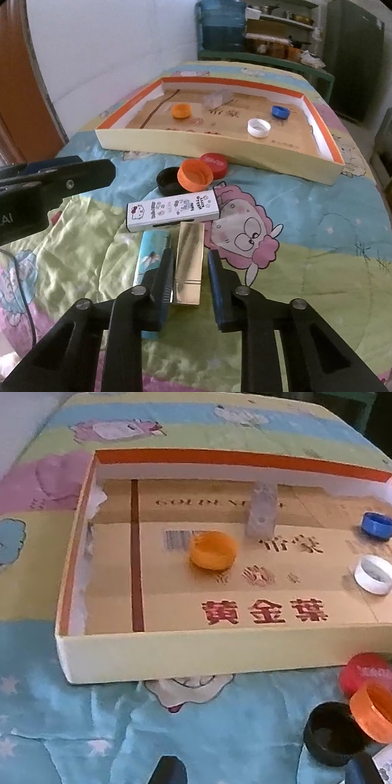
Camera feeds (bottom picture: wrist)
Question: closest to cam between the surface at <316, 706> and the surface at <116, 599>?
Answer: the surface at <316, 706>

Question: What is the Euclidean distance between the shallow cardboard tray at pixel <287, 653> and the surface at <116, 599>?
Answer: about 10 cm

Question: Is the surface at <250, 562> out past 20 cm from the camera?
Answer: yes

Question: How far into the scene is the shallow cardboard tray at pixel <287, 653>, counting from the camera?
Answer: about 20 cm

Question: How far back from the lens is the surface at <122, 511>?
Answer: about 32 cm

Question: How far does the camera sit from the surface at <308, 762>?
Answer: about 17 cm

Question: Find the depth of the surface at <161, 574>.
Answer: about 26 cm

